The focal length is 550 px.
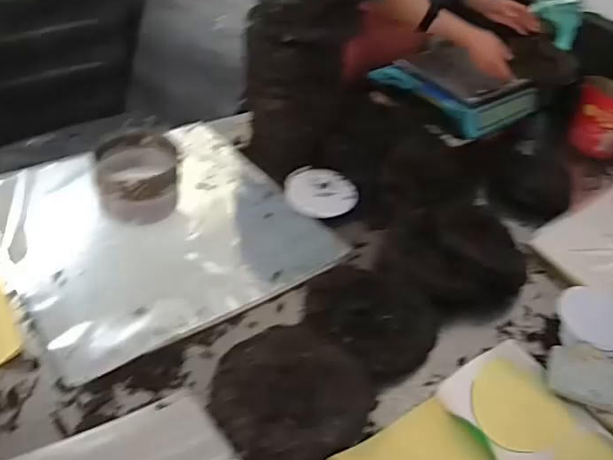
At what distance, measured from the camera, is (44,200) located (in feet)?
3.045

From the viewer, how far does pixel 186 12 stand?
2100mm

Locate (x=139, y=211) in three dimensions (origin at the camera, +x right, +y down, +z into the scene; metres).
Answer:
(-0.294, -0.030, 0.939)

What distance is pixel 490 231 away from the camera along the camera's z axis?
933 mm

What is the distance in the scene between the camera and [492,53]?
3.603ft

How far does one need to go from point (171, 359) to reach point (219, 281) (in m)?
0.158

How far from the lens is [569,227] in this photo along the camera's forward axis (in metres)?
1.066

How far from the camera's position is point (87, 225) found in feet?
2.931

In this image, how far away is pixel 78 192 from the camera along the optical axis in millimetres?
958

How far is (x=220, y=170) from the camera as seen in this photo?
106.3 centimetres

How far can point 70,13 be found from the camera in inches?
86.62

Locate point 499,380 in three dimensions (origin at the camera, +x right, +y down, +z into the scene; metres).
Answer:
(0.263, 0.206, 0.697)

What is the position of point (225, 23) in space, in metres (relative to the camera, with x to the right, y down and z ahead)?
(-0.301, -0.792, 1.991)
